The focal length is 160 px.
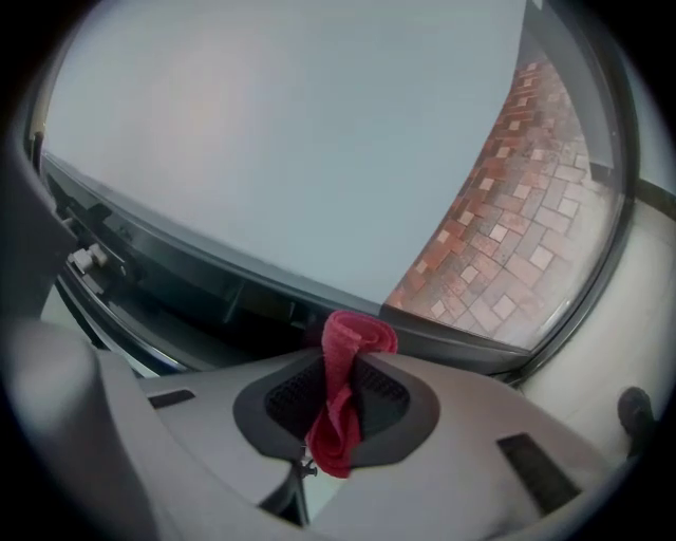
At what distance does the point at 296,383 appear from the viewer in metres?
0.070
